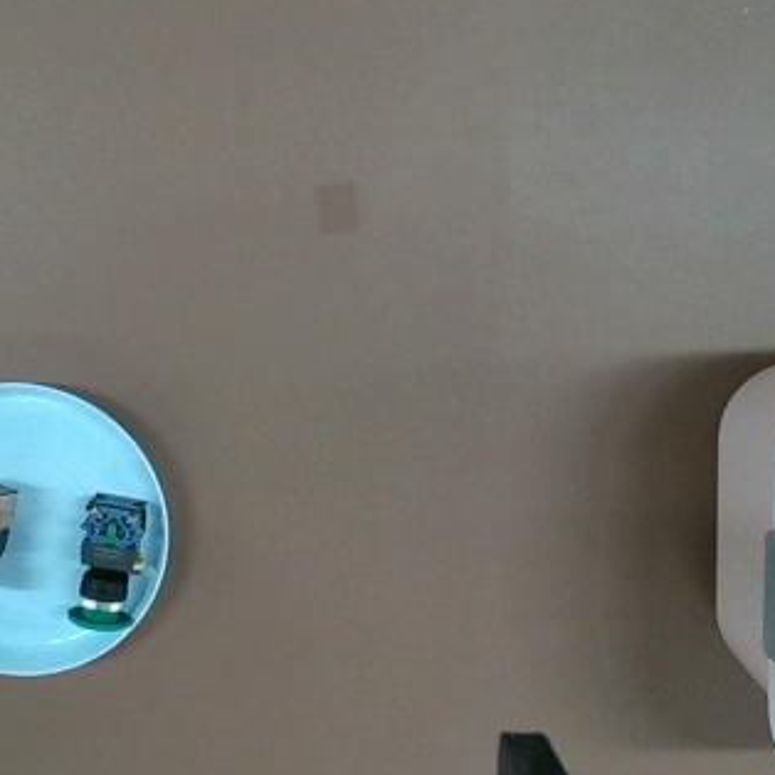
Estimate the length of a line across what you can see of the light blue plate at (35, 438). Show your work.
Actual size ≈ 18.4 cm
Opposite edges: (18, 383), (18, 675)
Size in pixels = 675 − 383 = 292 px
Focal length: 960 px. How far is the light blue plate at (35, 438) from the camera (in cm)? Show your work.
Depth = focal length × actual size ÷ size in pixels = 960 × 18.4 ÷ 292 = 60.5 cm
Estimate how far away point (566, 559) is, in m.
0.600
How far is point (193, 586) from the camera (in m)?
0.608
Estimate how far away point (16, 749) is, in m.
0.626
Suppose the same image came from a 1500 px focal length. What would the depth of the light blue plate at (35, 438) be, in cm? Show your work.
Depth = focal length × actual size ÷ size in pixels = 1500 × 18.4 ÷ 292 = 94.5 cm
